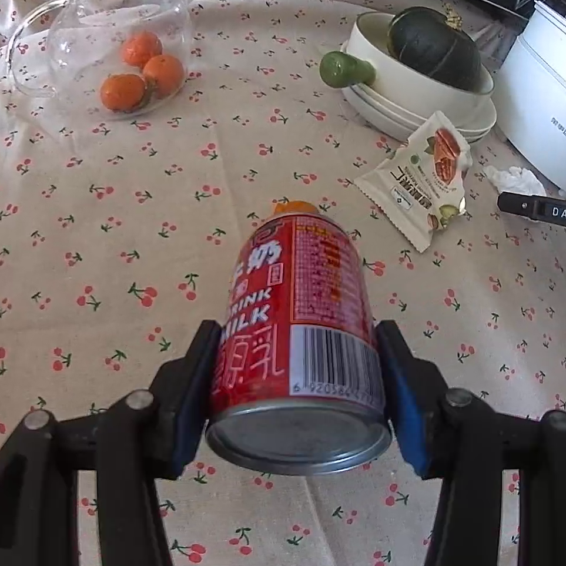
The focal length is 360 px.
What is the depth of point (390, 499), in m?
0.163
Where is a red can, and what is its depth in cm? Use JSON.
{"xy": [298, 392], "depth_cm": 7.8}
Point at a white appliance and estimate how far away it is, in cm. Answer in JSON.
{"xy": [555, 82], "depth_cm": 29.0}
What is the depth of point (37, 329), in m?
0.169
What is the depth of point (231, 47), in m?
0.352
